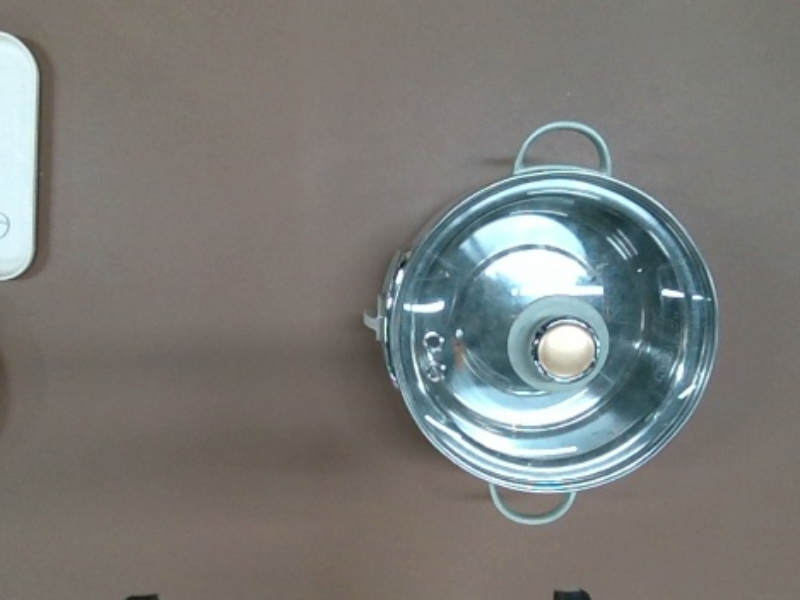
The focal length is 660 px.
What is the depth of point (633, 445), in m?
0.52
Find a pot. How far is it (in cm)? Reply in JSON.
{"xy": [544, 322], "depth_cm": 44.8}
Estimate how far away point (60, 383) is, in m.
0.65
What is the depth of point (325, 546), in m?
0.67
